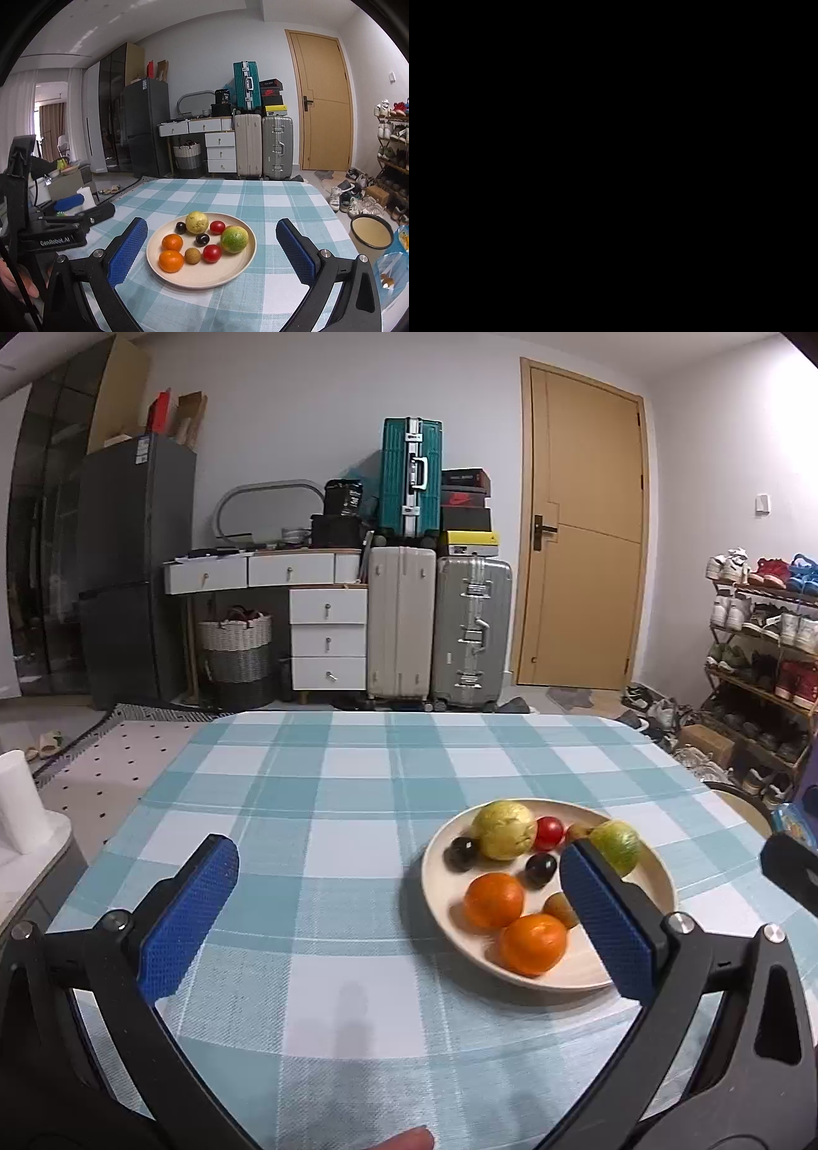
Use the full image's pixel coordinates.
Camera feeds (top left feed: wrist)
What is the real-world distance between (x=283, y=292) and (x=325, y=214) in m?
0.257

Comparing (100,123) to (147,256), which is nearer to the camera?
(147,256)

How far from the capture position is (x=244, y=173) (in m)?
1.811

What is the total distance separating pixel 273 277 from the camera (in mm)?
195

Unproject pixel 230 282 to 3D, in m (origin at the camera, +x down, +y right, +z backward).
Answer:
(0.161, 0.028, -0.201)

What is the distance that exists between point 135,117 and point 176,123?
70.2cm

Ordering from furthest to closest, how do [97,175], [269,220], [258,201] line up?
1. [97,175]
2. [258,201]
3. [269,220]

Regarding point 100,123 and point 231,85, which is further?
point 100,123

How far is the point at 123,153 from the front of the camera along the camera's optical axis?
2405 mm

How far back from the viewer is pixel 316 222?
30.4cm

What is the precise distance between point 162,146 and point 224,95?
1078 mm

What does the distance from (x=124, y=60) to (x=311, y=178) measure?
133.07 inches

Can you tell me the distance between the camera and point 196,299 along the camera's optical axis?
17.4 centimetres

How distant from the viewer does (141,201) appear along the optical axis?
49.5 centimetres

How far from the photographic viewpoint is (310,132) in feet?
6.013

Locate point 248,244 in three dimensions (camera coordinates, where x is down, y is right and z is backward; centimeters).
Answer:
(12.2, 6.8, -26.1)

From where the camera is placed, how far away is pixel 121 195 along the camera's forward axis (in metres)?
1.641
